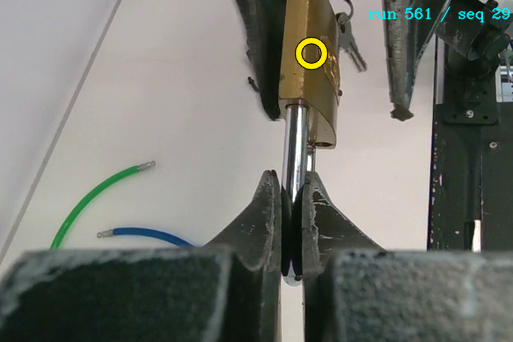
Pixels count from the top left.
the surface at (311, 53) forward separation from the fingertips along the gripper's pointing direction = 2.6 cm
